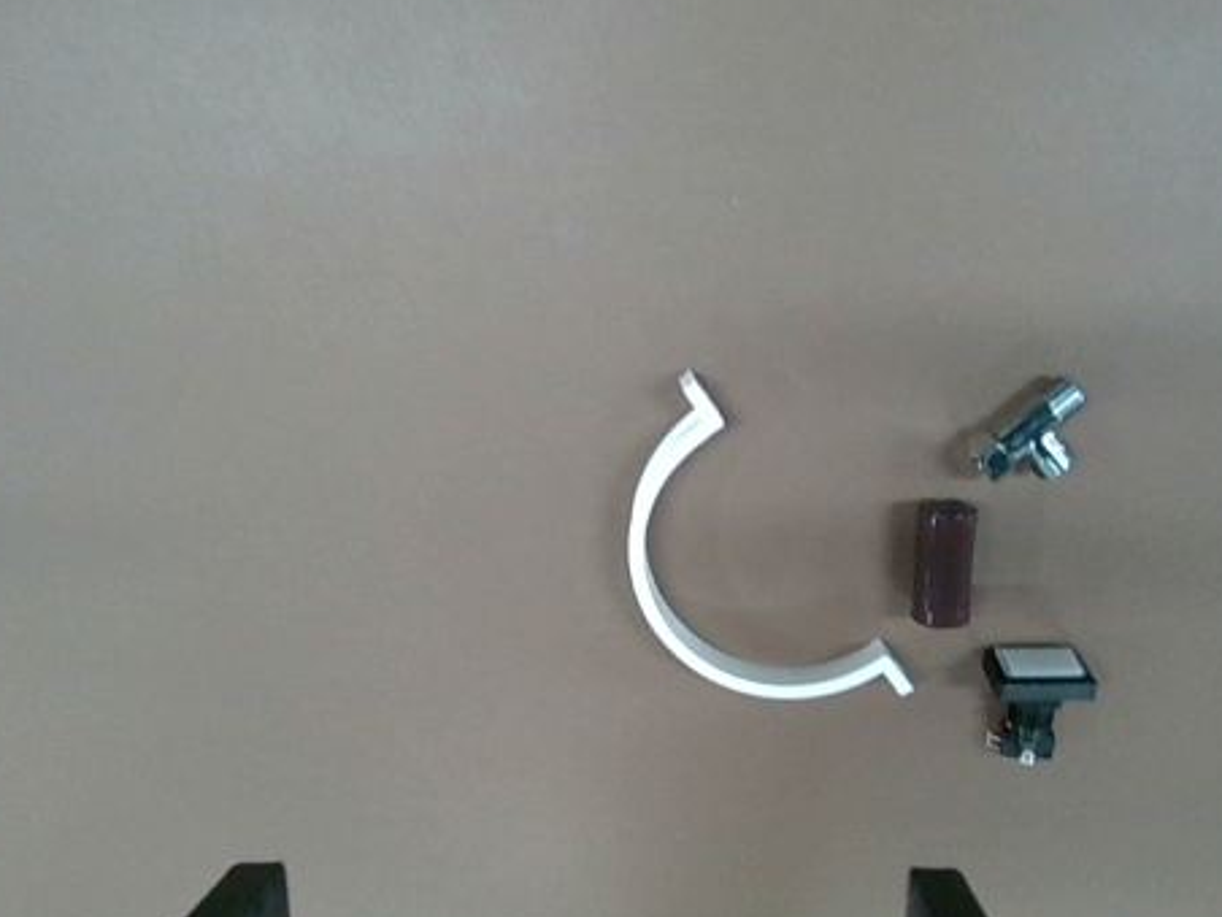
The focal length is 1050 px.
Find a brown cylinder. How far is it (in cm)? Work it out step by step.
Location: (944, 520)
Edge pixels: (940, 627), (948, 500)
Apparent size = √((948 - 940)² + (627 - 500)²) = 127 px
True size ≈ 6.5 cm
Depth = focal length × true size / apparent size = 1050 × 6.5 / 127 = 53.7 cm
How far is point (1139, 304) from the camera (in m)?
0.504
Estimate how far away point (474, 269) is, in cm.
50.2
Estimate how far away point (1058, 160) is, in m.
0.484
